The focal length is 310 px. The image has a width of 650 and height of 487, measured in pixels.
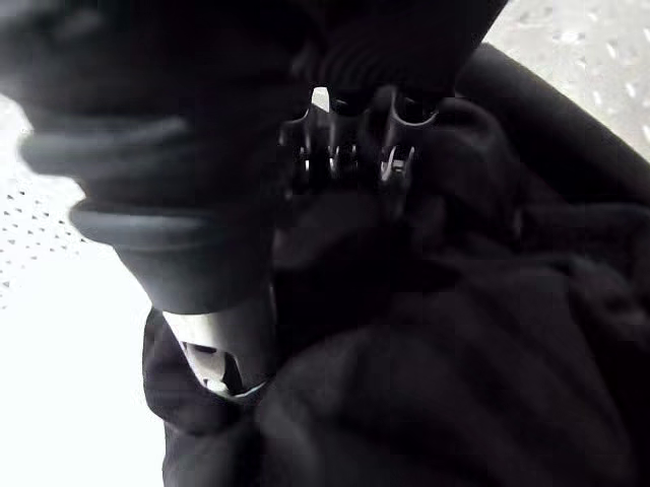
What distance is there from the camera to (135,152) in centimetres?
4.2

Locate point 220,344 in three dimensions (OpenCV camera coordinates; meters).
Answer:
(-0.021, 0.020, 0.068)

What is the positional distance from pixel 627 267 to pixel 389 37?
0.391 feet

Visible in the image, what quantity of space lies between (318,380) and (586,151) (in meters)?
0.171

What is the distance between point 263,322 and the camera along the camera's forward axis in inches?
2.78

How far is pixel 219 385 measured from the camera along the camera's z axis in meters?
0.075

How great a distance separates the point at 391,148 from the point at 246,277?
0.240 feet

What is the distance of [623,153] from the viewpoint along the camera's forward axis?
0.149 metres

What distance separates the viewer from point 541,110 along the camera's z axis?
0.503ft

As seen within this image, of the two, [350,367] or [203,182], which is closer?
[203,182]

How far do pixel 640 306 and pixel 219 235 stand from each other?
0.386 ft

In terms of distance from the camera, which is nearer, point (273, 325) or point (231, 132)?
point (231, 132)

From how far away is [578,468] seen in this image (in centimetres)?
7.1

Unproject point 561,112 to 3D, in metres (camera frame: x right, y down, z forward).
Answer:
(0.124, -0.073, 0.154)

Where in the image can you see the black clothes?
[456, 356]

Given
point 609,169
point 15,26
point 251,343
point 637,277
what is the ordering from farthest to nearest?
point 609,169, point 637,277, point 251,343, point 15,26

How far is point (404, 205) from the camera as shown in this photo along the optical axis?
121 millimetres

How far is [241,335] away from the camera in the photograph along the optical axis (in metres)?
0.069
